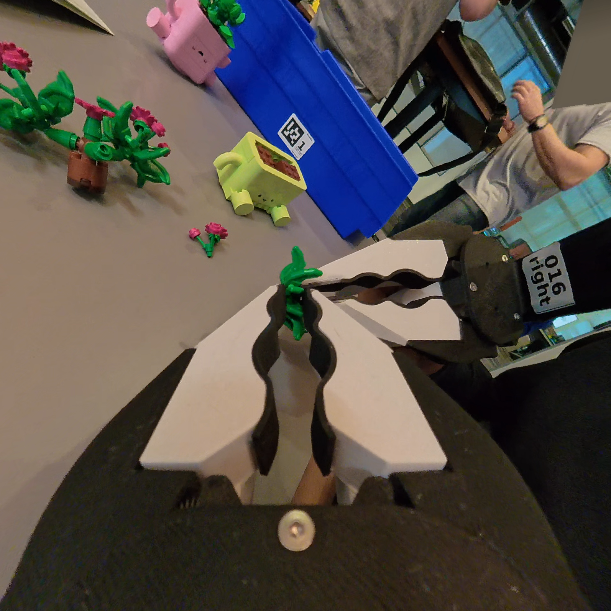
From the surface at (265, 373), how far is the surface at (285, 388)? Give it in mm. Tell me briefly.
Close to 110 mm.

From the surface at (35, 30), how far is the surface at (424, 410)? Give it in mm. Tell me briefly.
Close to 301 mm.

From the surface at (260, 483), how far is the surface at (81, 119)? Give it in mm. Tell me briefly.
Close to 227 mm.

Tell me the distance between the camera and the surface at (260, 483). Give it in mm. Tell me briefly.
Maybe 143 mm.

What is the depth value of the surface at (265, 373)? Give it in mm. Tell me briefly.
About 85 mm.

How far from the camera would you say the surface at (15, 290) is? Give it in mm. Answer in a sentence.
It's roughly 114 mm from the lens.

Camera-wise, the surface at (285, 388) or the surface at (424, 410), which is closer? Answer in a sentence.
The surface at (424, 410) is closest.

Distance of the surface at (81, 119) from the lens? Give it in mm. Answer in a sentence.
I'd estimate 185 mm.

